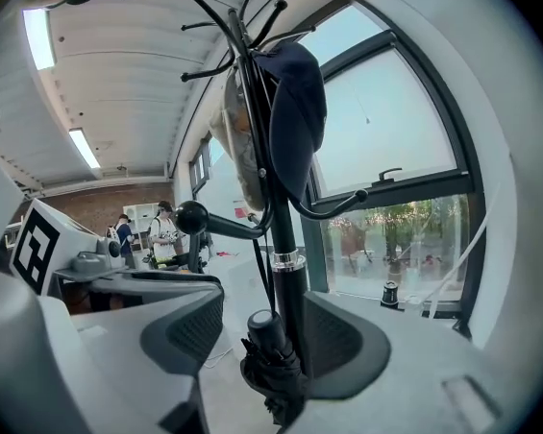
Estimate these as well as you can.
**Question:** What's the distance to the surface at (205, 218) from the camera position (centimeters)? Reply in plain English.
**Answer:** In this image, the depth of the surface at (205, 218) is roughly 9 cm.

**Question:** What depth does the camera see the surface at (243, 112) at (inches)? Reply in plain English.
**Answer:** The camera sees the surface at (243, 112) at a depth of 7 in.

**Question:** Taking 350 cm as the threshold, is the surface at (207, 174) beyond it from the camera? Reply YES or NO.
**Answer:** NO.

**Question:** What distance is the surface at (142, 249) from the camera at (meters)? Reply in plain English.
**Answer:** The depth of the surface at (142, 249) is 2.49 m.

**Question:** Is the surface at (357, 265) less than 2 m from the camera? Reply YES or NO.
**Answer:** YES.

